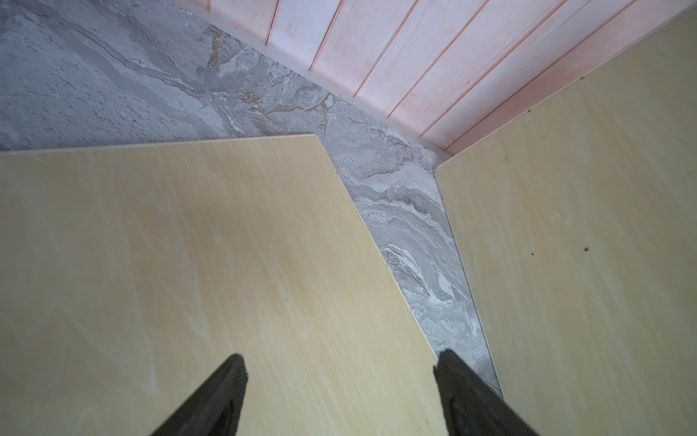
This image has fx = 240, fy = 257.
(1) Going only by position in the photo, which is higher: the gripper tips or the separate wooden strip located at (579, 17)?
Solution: the separate wooden strip located at (579, 17)
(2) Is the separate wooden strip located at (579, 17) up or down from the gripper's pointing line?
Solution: up
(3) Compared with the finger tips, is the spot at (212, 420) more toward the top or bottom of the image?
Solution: bottom
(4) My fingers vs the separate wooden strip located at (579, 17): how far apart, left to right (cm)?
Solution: right 27.6 centimetres
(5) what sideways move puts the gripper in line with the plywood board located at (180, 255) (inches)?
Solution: left 4.9 inches
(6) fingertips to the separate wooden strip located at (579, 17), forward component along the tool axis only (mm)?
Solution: 292 millimetres
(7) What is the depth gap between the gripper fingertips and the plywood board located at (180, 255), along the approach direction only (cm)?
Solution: 9.4 centimetres
